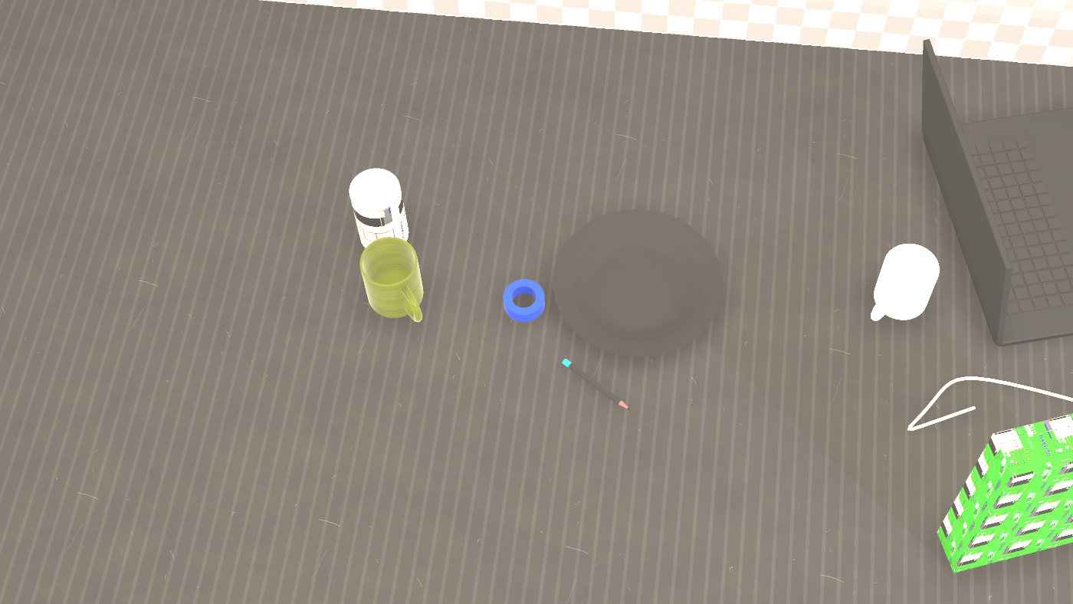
please estimate depth for the can at column 378, row 206
(in meters) Answer in JSON.
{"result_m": 1.95}
Can you tell how far the laptop at column 1020, row 205 is from the camera (meters)? Answer in JSON.
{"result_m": 2.06}
What's the z-distance of pixel column 644, row 293 from the camera (meters)? Answer in JSON.
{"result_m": 2.02}
For this image, is pixel column 27, row 343 less than 1 metre away from the camera? Answer in JSON.
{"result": false}
Is pixel column 796, row 199 out past 3 metres from the camera? Answer in JSON.
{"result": false}
distance from camera to pixel column 930, row 404 (meters)? Answer in JSON.
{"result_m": 1.93}
From where this photo was taken, how far away is pixel column 935, row 468 (meters)? Answer in JSON.
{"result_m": 1.89}
